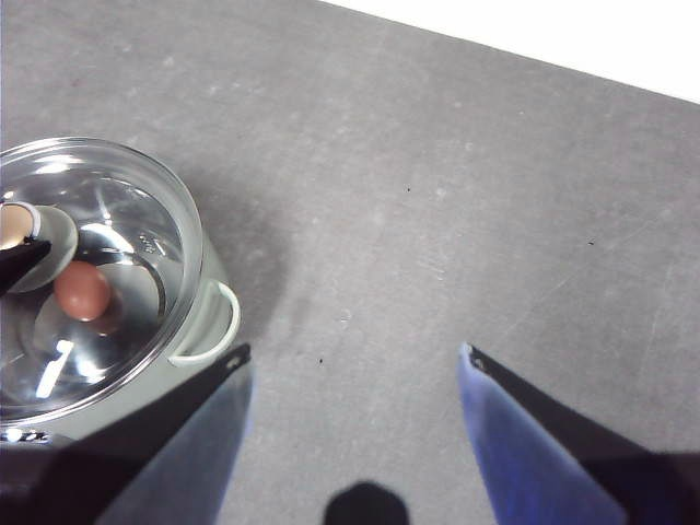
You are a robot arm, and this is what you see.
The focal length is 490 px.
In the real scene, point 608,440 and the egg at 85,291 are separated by 0.440 m, point to point.
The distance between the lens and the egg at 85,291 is 0.426 m.
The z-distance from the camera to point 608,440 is 0.084 m.
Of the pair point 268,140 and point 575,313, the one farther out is point 268,140.
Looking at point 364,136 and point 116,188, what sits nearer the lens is point 116,188.
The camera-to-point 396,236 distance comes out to 0.570 m.
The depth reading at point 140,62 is 0.664 m.
